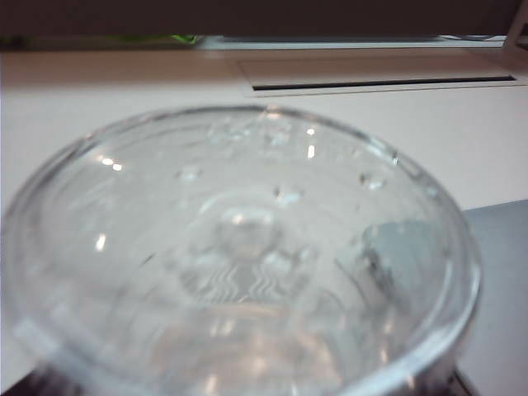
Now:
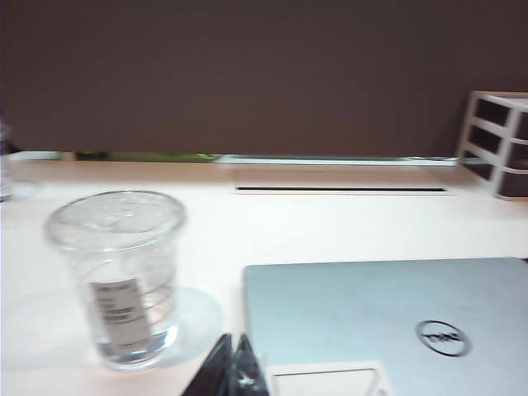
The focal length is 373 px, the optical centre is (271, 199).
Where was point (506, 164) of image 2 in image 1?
out of view
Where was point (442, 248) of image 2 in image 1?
out of view
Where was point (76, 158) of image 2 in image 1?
out of view
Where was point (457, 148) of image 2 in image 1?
[513, 23]
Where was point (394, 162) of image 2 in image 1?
[429, 44]
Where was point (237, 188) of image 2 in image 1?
[253, 88]
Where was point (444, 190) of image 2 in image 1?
[514, 78]
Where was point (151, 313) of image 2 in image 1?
out of view
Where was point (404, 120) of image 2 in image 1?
out of view
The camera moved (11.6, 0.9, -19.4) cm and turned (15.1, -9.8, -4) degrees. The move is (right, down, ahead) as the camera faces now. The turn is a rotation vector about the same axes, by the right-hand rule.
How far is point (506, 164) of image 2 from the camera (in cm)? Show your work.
In image 1: out of view, so can't triangulate
Estimated depth ≈ 62.2 cm
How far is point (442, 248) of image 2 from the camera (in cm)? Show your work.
In image 1: out of view, so can't triangulate
Estimated depth ≈ 48.6 cm
